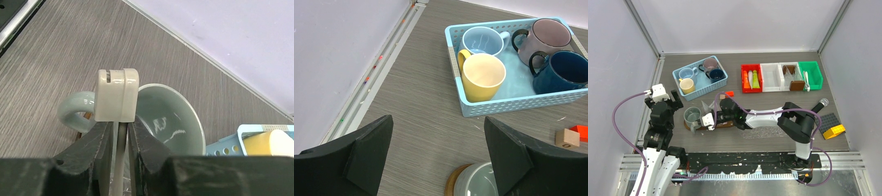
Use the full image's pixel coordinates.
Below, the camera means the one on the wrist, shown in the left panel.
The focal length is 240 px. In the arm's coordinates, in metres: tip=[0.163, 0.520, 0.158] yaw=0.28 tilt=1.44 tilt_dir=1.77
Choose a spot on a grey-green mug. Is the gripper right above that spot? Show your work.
Grey-green mug: at (166, 116)
Spot straight below the gripper: (51, 163)
Offset right in the picture ≈ 0.088 m
Offset up in the picture ≈ 0.043 m
Picture right, in the arm's axes = (cos(yaw), sin(yaw)) = (cos(0.28), sin(0.28)) = (0.961, 0.276)
Picture up, in the arm's axes = (-sin(yaw), cos(yaw)) = (-0.276, 0.961)
Move = offset right × picture right + offset up × picture up = 0.088 × (0.961, 0.276) + 0.043 × (-0.276, 0.961) = (0.073, 0.066) m
Goal = tip + move = (0.163, 0.520) + (0.073, 0.066) = (0.236, 0.586) m
Length of the move = √(0.073² + 0.066²) = 0.098 m
Lined up (within 0.02 m)? 0.098 ≥ 0.02, so no
